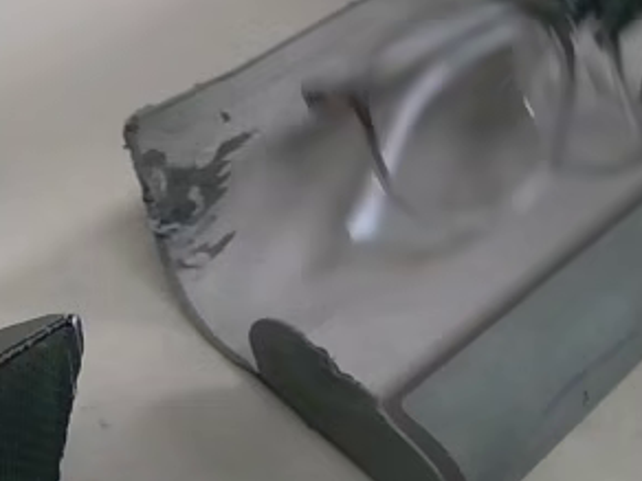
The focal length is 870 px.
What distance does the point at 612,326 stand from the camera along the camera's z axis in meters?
0.18

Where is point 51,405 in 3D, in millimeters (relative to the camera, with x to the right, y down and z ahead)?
(-29, 18, 93)

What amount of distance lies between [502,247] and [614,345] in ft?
0.13

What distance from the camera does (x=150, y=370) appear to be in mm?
201

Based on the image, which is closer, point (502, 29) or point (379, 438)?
point (379, 438)

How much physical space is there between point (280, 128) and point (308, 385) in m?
0.06

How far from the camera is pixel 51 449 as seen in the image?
9.2cm

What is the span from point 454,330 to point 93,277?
9.5 centimetres

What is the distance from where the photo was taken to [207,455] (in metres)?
0.18

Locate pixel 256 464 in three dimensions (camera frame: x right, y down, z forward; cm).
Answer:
(-1.4, 4.7, 18.0)

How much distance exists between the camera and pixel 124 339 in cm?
20.8

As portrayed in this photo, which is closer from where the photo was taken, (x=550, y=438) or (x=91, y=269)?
(x=550, y=438)

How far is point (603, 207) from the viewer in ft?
0.70

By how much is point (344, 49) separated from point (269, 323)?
0.07 meters

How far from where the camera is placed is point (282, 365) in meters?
0.18

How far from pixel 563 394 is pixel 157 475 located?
0.275 ft

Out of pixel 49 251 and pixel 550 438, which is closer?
pixel 550 438

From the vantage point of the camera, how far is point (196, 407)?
19.2 cm

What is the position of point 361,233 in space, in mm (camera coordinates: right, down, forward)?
(9, -2, 205)

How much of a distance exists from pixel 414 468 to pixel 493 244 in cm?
7.0

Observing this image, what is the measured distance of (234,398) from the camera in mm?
193
